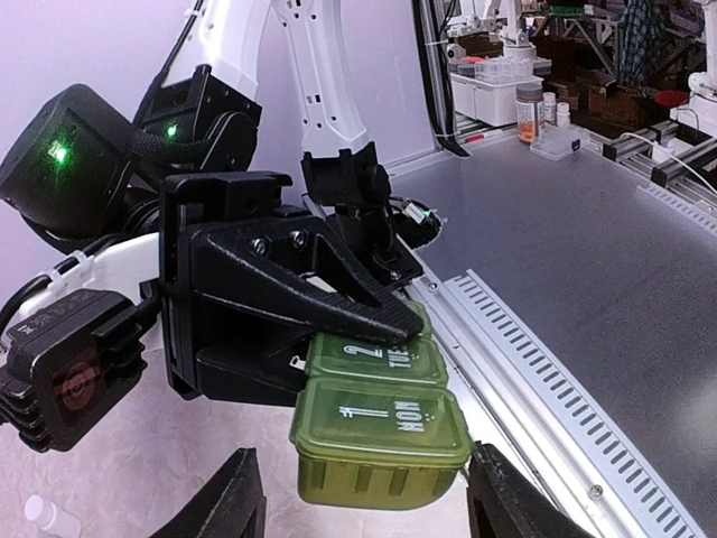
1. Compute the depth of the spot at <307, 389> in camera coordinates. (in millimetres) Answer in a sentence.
The camera sees the spot at <307, 389> at a depth of 99 mm.
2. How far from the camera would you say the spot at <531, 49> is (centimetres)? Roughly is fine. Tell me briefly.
The depth of the spot at <531, 49> is 102 cm.
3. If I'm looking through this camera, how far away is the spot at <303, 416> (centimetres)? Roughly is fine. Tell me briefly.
The depth of the spot at <303, 416> is 9 cm.
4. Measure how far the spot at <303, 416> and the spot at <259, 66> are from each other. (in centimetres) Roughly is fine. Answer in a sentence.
The vector from the spot at <303, 416> to the spot at <259, 66> has a length of 60 cm.
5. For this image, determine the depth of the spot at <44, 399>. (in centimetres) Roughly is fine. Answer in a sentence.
The range from the camera to the spot at <44, 399> is 8 cm.
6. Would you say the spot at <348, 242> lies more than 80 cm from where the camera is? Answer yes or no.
no
